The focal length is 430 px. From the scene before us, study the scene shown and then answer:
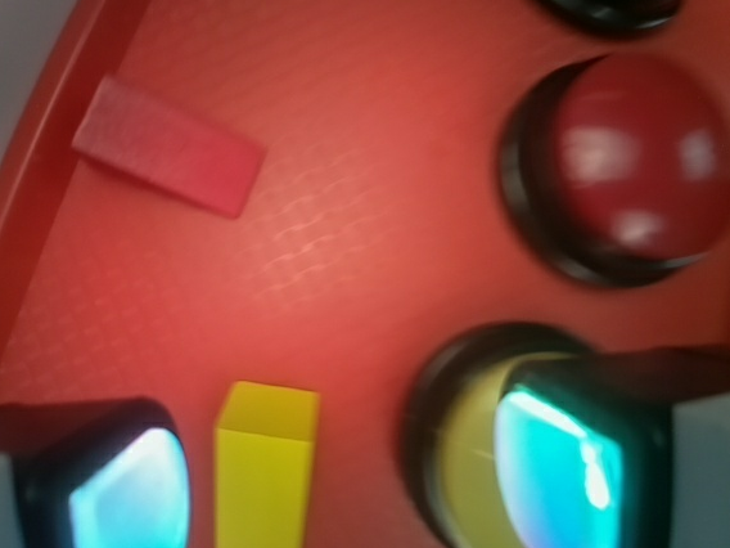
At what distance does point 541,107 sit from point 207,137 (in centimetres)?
11.7

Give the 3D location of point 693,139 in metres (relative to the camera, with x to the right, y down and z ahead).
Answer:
(0.109, -0.044, 0.135)

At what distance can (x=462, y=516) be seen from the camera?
12.1cm

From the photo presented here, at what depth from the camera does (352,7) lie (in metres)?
0.164

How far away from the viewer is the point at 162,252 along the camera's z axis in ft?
0.495

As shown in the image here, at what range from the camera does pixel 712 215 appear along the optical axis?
0.446 ft

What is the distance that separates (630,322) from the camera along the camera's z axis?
6.46 inches

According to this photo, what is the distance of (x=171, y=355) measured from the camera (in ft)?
0.488

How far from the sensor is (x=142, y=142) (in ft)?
0.459

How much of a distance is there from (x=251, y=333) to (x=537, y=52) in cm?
15.8

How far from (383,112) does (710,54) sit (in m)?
0.153

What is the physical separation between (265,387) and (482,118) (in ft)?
0.426

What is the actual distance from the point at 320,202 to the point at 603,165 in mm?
95

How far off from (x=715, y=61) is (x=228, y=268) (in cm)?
22.9

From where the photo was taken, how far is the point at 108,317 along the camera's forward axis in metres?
0.148

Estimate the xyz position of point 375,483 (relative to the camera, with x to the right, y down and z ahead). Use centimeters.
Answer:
(0.4, 7.6, 15.2)

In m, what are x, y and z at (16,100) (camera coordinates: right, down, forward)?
(-0.134, -0.067, 0.147)

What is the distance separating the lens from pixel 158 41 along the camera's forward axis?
156 millimetres
